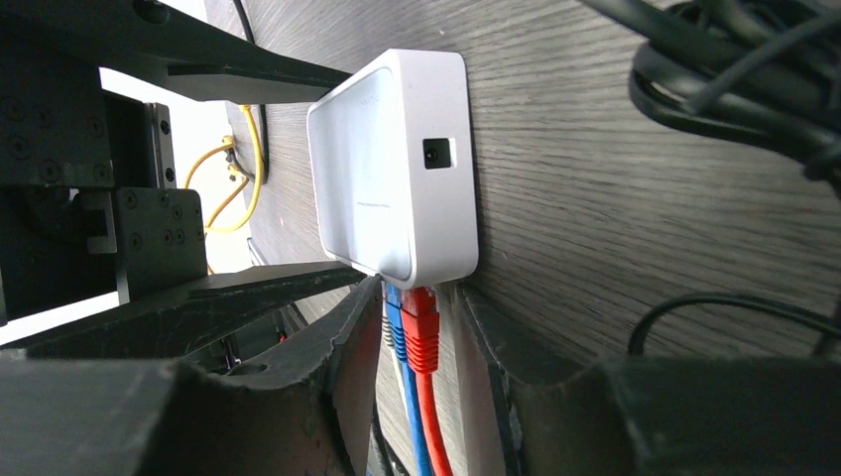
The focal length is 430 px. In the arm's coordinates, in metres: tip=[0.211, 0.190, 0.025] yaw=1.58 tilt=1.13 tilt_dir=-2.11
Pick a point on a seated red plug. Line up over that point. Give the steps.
Seated red plug: pixel (422, 338)
Spot straight below the gripper: (414, 288)
Offset right in the image ~ 0.007 m
Offset up in the image ~ -0.017 m
Image right, in the arm's axes = (cos(yaw), sin(yaw)) = (cos(1.58), sin(1.58)) = (-0.009, 1.000)
Image up, in the arm's axes = (-sin(yaw), cos(yaw)) = (-1.000, -0.009)
Move = offset right * image right + offset up * image up = 0.007 * (-0.009, 1.000) + (-0.017) * (-1.000, -0.009) = (0.017, 0.007) m
Goal = tip + move = (0.211, 0.190) + (0.017, 0.007) = (0.228, 0.197) m
Length of the move = sqrt(0.017**2 + 0.007**2) = 0.018 m
Lined up before moving (within 0.02 m)? 0.018 < 0.02, so yes
